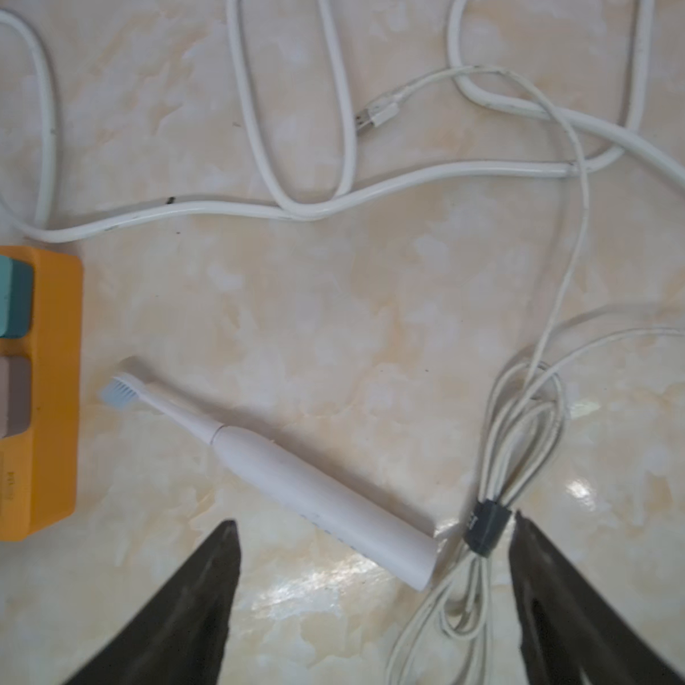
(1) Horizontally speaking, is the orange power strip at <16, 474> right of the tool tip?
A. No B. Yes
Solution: A.
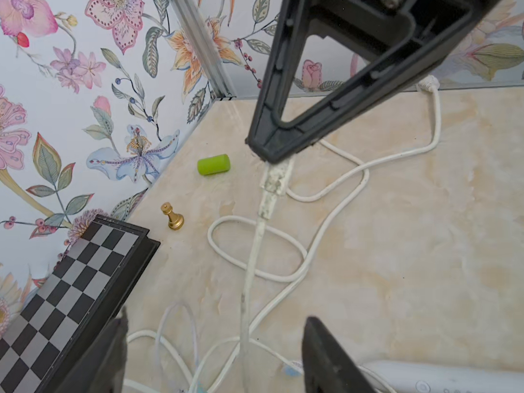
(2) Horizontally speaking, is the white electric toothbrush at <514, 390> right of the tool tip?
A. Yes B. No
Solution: A.
